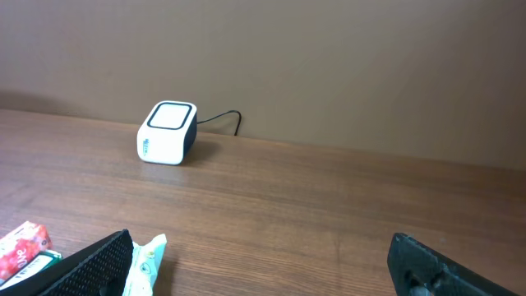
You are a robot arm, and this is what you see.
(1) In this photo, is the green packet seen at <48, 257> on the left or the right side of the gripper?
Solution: left
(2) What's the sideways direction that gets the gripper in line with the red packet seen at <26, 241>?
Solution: left
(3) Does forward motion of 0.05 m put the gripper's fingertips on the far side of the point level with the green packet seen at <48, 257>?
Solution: no
